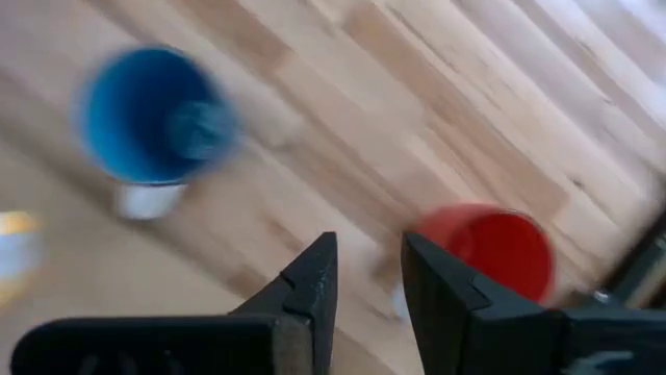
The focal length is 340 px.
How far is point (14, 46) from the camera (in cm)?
29.0
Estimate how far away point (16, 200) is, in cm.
25.7
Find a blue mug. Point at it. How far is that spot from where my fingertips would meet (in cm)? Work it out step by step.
Where the fingertips would meet: at (373, 245), depth ≈ 10.9 cm
Blue mug: at (151, 115), depth ≈ 26.3 cm
Ahead = object depth - fingertip depth = 26.3 - 10.9 = 15.4 cm
Right of the fingertips ≈ -15.8 cm
Down from the fingertips ≈ -7.6 cm
Distance = √(ahead² + right² + down²) = √(15.4² + (-15.8)² + (-7.6)²) = 23.3 cm
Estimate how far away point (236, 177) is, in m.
0.314
